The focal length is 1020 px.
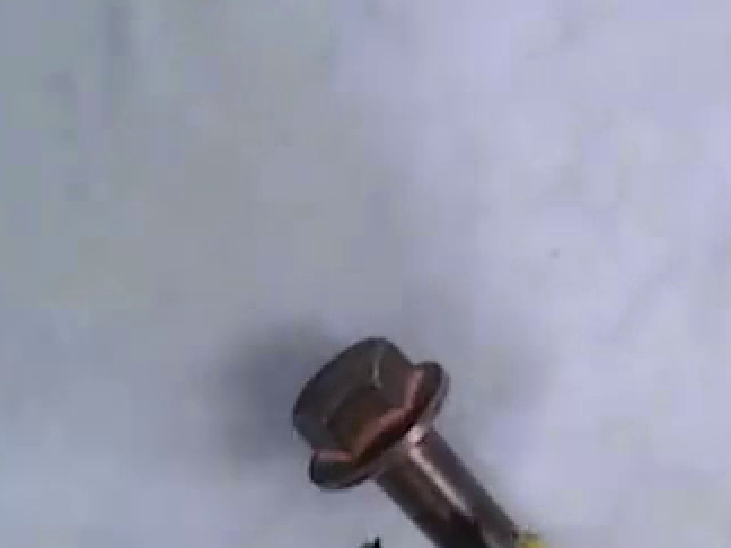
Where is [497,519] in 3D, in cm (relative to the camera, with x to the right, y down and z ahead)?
(1.8, 3.4, 13.8)

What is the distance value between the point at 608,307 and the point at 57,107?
78 millimetres

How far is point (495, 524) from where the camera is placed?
13.7 cm

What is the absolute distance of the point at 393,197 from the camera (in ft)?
0.46

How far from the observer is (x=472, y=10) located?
139mm

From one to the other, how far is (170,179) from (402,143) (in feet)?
0.10

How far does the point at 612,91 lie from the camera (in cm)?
14.2

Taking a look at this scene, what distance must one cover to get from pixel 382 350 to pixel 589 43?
2.02 inches

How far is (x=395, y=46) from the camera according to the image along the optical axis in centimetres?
13.9

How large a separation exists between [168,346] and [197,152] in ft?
0.08

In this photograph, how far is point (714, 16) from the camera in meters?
0.14

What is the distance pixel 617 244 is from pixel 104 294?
71 mm

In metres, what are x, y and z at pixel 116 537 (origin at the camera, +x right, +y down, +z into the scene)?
(-0.034, 0.035, 0.137)

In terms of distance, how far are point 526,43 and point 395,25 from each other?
0.70 inches

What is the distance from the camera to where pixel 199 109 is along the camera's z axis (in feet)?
0.44

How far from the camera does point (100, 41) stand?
0.13 meters

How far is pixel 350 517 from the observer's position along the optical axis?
142mm

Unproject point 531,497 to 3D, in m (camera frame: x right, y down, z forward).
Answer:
(0.024, 0.033, 0.147)
